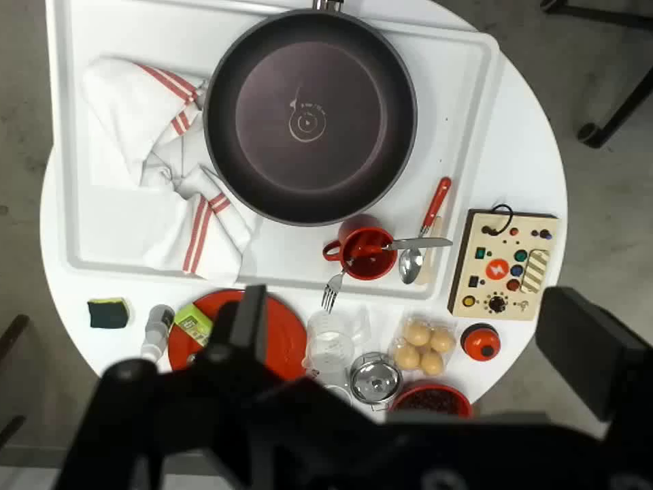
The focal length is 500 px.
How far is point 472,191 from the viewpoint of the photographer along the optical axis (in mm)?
823

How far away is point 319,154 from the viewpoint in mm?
782

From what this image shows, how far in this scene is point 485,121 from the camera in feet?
2.558

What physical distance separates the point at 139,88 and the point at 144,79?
1.3 centimetres

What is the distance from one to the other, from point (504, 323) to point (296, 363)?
383 mm

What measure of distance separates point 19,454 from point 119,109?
1.757 m

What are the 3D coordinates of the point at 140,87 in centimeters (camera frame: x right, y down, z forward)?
(-26.5, -22.4, 70.1)

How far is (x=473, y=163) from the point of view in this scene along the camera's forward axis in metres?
0.799

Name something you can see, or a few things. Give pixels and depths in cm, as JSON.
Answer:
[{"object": "red bowl", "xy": [431, 399], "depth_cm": 91.6}, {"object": "spoon", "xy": [412, 264], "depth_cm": 83.6}, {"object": "white tray", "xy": [487, 82], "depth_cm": 75.5}, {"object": "red plate", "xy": [286, 333], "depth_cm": 89.1}, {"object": "black frying pan", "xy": [309, 135], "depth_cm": 77.1}, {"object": "red mug", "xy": [371, 252], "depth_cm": 79.3}]

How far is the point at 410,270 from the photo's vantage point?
0.841m

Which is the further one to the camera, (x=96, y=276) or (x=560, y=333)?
(x=96, y=276)

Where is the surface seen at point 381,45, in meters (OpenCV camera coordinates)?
(0.076, -0.274, 0.691)

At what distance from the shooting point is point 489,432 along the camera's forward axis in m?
0.096

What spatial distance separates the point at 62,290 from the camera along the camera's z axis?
0.857 metres

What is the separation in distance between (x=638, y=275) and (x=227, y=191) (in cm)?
161.7

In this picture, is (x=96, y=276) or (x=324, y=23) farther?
(x=96, y=276)

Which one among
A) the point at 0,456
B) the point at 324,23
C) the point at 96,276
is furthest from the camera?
the point at 0,456

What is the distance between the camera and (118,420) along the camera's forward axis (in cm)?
9.0
